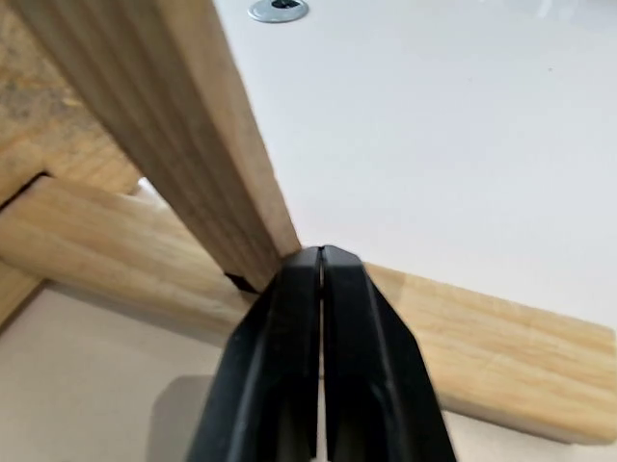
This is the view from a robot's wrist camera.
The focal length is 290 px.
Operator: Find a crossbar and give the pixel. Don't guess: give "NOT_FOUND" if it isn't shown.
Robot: [145, 231]
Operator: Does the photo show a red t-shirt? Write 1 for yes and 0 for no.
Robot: 0
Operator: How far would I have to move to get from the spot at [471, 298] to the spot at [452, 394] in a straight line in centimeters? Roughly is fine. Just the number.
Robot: 3
